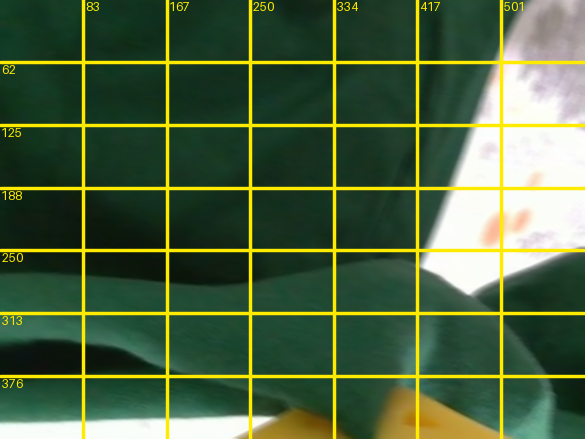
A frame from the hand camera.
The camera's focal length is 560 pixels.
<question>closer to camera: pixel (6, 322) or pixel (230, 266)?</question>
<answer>Pixel (6, 322)</answer>
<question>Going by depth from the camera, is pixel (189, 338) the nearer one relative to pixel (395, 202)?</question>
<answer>Yes</answer>
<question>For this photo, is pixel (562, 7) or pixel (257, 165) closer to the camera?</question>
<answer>Pixel (257, 165)</answer>
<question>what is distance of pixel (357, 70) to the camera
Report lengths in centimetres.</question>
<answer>26.5 centimetres</answer>
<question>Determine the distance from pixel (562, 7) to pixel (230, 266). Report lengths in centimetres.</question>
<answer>28.5 centimetres</answer>
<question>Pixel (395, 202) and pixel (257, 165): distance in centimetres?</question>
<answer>10.9 centimetres</answer>
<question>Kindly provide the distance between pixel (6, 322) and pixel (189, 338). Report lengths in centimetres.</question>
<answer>4.8 centimetres</answer>
